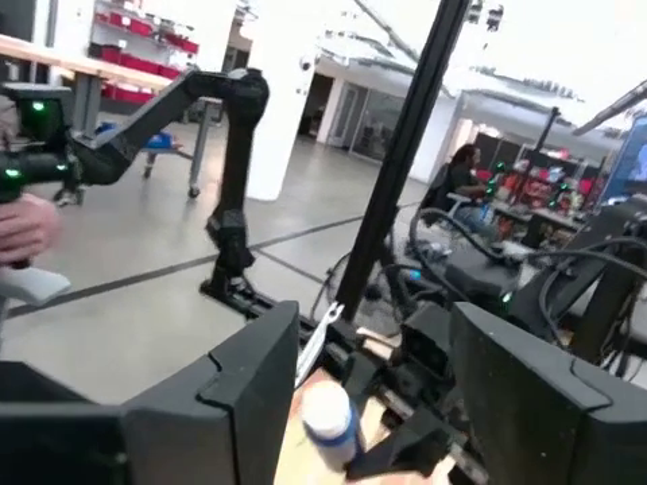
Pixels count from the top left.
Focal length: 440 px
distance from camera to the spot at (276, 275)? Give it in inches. About 132.5 in from the camera.
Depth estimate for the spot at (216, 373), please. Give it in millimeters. Depth: 69 mm.
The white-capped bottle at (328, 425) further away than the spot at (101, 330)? no
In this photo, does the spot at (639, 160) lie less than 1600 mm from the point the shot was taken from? yes
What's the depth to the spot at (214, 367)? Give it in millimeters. Looks like 71 mm.
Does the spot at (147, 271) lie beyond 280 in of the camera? no
